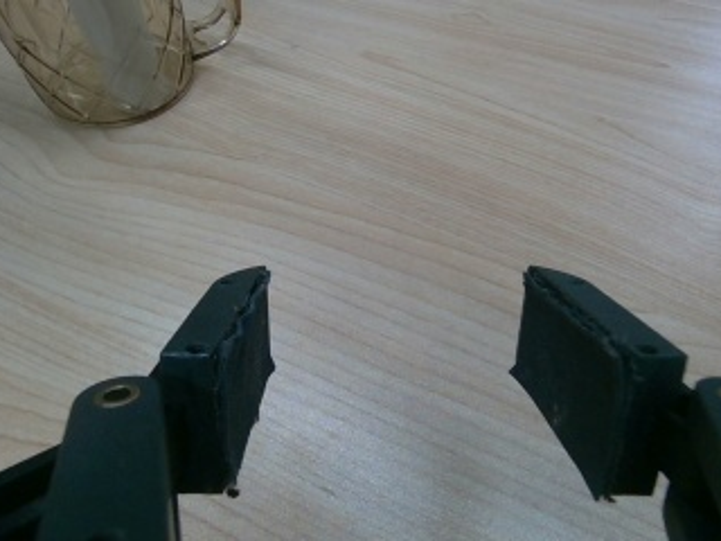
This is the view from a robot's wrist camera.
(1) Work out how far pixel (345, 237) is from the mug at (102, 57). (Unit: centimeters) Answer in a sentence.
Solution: The real-world distance between pixel (345, 237) and the mug at (102, 57) is approximately 12.3 cm.
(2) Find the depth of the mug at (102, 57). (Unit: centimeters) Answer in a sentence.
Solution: Along the camera's viewing axis, the mug at (102, 57) is 19.4 cm out.
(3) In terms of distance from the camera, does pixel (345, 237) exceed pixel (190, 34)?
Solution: No
